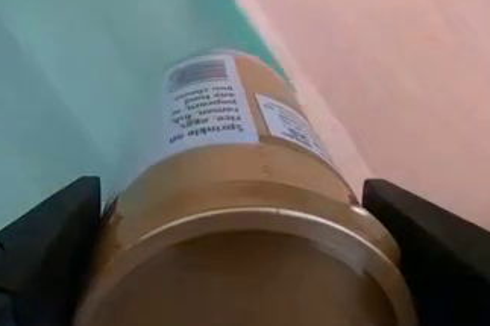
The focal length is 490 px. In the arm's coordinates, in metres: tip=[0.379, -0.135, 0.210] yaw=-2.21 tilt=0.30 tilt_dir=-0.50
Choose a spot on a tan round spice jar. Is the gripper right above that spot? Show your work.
Tan round spice jar: pixel (249, 293)
Going straight down, the gripper lands at: (237, 196)
Offset right in the picture: about 0.000 m
Offset up in the picture: about -0.009 m
Picture right, in the arm's axes = (cos(yaw), sin(yaw)) = (cos(-2.21), sin(-2.21)) = (-0.597, -0.803)
Picture up, in the arm's axes = (-sin(yaw), cos(yaw)) = (0.803, -0.597)
Move = offset right * picture right + offset up * picture up = 0.000 * (-0.597, -0.803) + (-0.009) * (0.803, -0.597) = (-0.007, 0.005) m
Target = tip + move = (0.379, -0.135) + (-0.007, 0.005) = (0.372, -0.130) m
Length of the move = sqrt((-0.007)^2 + 0.005^2) = 0.009 m
Lined up (within 0.02 m)? 0.009 < 0.02, so yes
